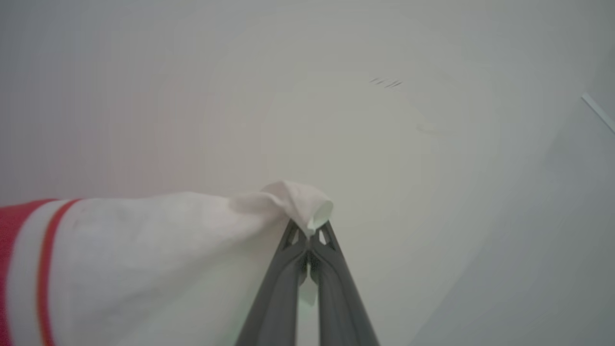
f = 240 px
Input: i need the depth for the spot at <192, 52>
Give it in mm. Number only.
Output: 264
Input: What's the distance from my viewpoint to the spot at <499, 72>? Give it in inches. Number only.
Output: 10.8
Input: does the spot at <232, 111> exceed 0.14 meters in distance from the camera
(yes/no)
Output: Yes.
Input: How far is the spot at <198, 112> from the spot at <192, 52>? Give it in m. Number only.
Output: 0.068
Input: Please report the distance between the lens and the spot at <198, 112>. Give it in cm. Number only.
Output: 26.6
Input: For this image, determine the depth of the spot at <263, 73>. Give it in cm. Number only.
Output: 27.0
